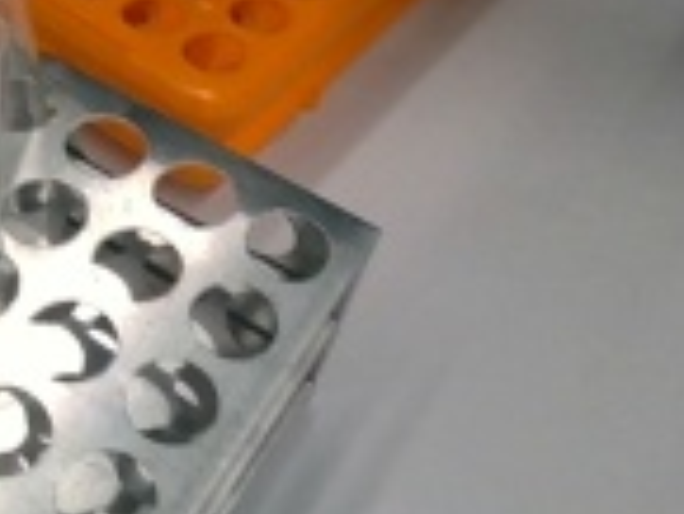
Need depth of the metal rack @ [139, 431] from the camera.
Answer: The range from the camera to the metal rack @ [139, 431] is 7.5in.
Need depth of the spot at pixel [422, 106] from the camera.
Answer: The range from the camera to the spot at pixel [422, 106] is 14.4in.
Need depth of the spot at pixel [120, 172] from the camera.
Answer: The range from the camera to the spot at pixel [120, 172] is 9.1in.
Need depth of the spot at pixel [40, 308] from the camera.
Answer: The range from the camera to the spot at pixel [40, 308] is 7.8in.
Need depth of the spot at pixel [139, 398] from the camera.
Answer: The range from the camera to the spot at pixel [139, 398] is 7.7in.
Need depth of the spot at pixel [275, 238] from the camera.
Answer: The range from the camera to the spot at pixel [275, 238] is 8.9in.
